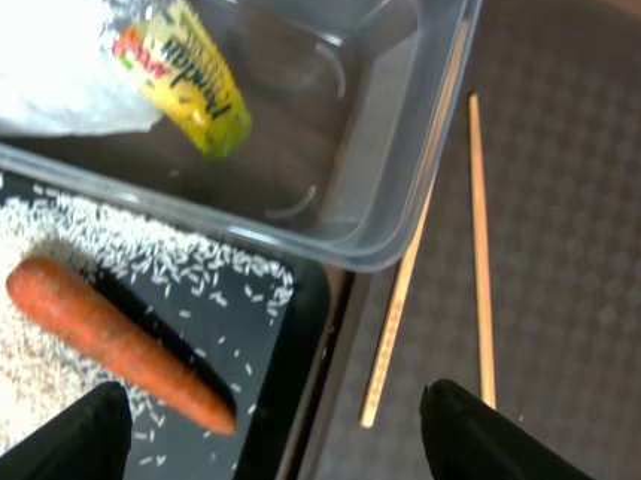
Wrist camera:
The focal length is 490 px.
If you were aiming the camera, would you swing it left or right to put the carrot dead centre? left
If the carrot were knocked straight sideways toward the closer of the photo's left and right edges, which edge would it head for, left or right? left
